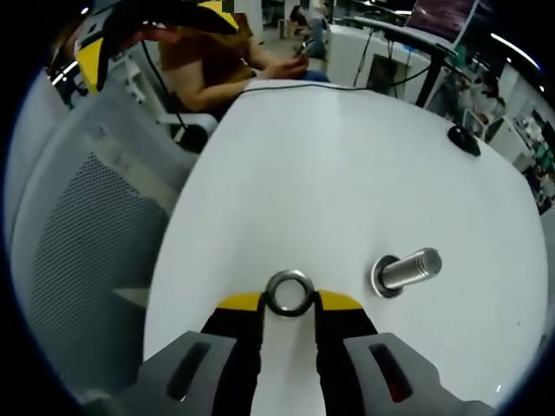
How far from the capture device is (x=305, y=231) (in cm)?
16.1

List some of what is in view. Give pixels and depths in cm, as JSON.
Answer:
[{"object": "metal washer", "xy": [290, 292], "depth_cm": 13.7}, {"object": "upright bolt", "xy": [409, 268], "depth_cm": 9.1}]

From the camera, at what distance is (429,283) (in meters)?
0.13

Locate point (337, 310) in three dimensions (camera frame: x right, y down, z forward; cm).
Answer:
(2.6, 4.8, 7.8)

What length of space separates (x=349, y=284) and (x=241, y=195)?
130 mm

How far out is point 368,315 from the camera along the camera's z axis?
0.12 meters

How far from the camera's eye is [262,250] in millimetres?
154

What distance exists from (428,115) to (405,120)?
11.4 centimetres

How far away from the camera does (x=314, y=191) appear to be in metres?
0.18

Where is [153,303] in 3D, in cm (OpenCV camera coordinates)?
(-12.5, 8.9, 12.9)

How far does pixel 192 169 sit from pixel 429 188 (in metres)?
0.31

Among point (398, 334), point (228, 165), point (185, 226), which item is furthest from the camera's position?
point (228, 165)

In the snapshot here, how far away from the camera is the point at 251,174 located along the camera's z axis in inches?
7.61

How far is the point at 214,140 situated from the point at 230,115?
0.06 m

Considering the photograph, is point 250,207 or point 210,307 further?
point 250,207

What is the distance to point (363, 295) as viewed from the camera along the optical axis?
0.13 meters

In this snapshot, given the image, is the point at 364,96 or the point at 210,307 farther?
the point at 364,96

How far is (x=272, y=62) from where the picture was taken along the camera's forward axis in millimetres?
487
